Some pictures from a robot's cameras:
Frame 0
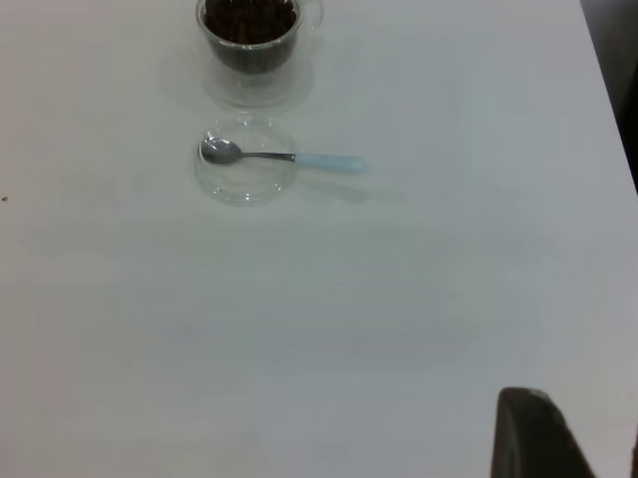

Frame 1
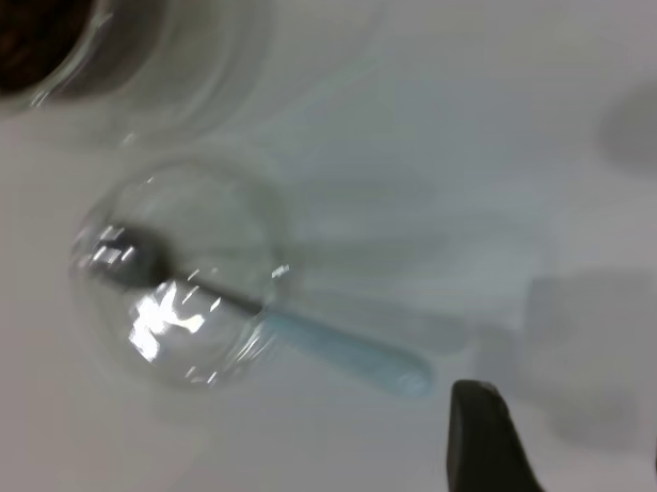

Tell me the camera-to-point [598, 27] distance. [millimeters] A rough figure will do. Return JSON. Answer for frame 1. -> {"result_mm": 200}
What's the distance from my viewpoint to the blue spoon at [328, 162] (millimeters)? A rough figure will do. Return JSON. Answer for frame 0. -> {"result_mm": 579}
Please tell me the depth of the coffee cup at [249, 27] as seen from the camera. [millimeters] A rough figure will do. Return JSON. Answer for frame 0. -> {"result_mm": 567}
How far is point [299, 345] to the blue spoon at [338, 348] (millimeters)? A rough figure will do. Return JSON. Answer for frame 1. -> {"result_mm": 16}
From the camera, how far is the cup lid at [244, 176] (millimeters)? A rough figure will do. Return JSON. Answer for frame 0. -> {"result_mm": 570}
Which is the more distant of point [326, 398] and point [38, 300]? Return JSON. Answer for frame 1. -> {"result": "point [38, 300]"}
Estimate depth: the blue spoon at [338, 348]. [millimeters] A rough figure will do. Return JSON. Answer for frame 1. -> {"result_mm": 237}
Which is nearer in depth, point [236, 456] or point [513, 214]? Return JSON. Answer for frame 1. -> {"result": "point [513, 214]"}
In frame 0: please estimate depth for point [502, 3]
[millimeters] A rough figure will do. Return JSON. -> {"result_mm": 681}
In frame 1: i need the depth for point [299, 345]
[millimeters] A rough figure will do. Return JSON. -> {"result_mm": 242}
